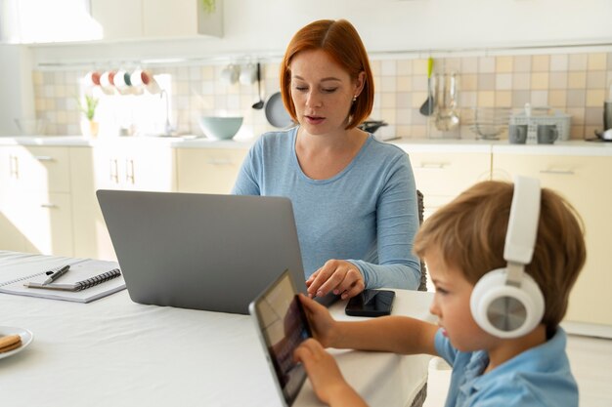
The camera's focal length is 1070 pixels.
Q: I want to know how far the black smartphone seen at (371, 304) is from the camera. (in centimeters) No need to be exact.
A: 182
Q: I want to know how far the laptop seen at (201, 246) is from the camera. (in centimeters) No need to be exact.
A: 178
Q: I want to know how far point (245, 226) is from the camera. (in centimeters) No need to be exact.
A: 175
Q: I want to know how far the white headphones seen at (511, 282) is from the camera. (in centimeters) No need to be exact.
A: 148
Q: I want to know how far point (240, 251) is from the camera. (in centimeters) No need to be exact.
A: 176
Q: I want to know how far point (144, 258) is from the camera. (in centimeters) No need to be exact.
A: 182
